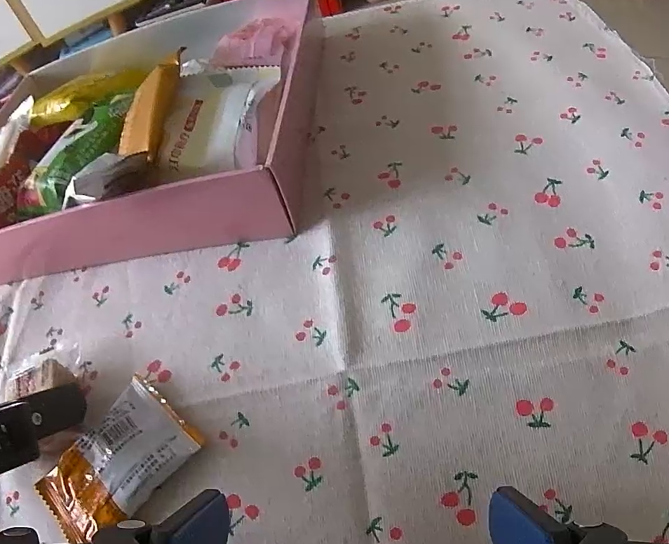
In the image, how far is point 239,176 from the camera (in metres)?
0.214

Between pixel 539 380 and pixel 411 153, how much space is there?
134mm

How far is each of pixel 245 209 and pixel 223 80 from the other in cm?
8.9

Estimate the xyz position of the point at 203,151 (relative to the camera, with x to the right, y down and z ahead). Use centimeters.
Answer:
(-6.2, -5.8, 24.0)

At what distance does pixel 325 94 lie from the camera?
0.309 metres

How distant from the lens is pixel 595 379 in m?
0.170

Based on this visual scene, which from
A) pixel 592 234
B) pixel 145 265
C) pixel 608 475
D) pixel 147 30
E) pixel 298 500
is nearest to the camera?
pixel 608 475

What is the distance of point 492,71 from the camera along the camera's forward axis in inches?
11.26

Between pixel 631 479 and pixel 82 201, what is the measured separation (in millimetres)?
261

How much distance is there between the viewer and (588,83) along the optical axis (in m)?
0.255

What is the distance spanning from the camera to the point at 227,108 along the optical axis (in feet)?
0.831

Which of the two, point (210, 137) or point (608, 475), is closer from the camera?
point (608, 475)

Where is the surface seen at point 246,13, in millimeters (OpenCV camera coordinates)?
(-63, -186, 339)

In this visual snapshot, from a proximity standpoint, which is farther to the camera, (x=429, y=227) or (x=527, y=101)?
(x=527, y=101)

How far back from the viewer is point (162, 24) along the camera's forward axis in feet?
1.131

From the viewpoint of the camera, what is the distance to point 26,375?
0.215 m

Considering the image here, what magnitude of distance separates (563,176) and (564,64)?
0.093 meters

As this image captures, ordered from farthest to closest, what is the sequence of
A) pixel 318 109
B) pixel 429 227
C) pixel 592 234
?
1. pixel 318 109
2. pixel 429 227
3. pixel 592 234

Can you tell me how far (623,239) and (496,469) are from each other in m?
0.113

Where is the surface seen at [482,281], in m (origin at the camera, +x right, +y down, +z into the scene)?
(0.059, 0.003, 0.206)

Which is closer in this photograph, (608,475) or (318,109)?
(608,475)

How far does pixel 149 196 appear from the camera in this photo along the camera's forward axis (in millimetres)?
223

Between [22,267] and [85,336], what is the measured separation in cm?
7.1
